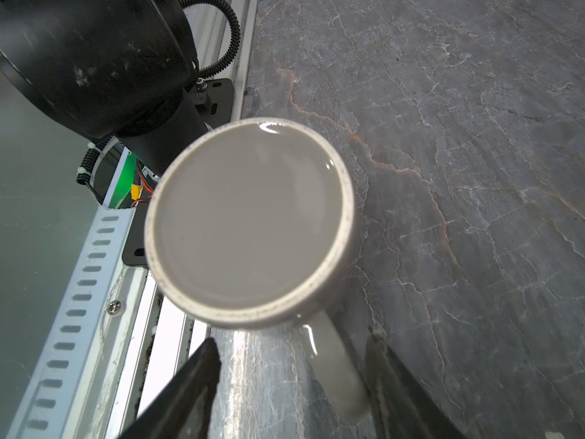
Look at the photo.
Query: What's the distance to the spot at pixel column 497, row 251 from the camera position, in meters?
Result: 0.177 m
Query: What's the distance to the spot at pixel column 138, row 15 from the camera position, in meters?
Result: 0.119 m
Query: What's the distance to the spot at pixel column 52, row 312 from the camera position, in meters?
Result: 0.198 m
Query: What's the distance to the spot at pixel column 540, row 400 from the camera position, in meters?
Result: 0.143 m
